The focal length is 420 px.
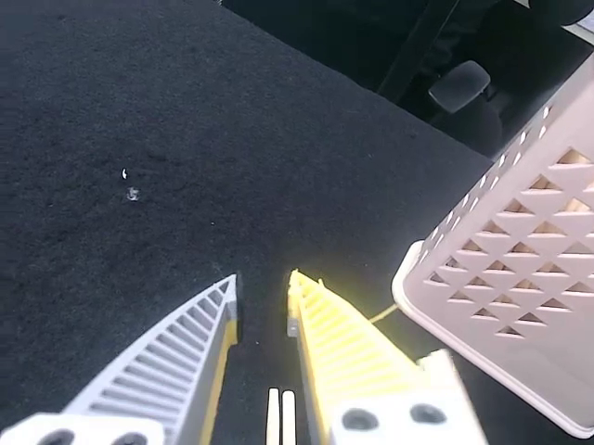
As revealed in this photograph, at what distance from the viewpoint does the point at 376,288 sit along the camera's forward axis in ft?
0.866

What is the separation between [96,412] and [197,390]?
0.067ft

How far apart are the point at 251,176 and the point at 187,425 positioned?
8.58 inches

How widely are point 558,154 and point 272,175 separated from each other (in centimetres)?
17.4

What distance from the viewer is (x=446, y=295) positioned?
0.239 metres

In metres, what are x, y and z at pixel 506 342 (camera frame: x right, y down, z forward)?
(0.121, 0.069, 0.234)

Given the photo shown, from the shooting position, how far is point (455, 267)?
0.228 metres

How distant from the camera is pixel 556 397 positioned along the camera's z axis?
0.235m

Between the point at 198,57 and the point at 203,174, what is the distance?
0.141m

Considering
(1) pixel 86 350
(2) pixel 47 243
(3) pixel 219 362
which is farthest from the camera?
(2) pixel 47 243

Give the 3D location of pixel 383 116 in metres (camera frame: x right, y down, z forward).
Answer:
(0.093, -0.098, 0.407)

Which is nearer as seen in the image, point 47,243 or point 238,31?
point 47,243

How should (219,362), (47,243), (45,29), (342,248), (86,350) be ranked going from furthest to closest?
(45,29) > (342,248) > (47,243) > (86,350) > (219,362)

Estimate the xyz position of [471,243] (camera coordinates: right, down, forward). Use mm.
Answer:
(94, 13, 215)

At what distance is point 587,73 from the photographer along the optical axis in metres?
0.165

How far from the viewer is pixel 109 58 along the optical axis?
0.320m

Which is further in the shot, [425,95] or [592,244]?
[425,95]

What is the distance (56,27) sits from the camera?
1.060 feet

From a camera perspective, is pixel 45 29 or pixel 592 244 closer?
pixel 592 244

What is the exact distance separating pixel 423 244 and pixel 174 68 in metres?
0.236

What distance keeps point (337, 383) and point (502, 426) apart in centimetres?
19.4

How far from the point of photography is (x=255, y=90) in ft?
1.181

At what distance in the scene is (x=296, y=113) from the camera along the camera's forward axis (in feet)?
1.176
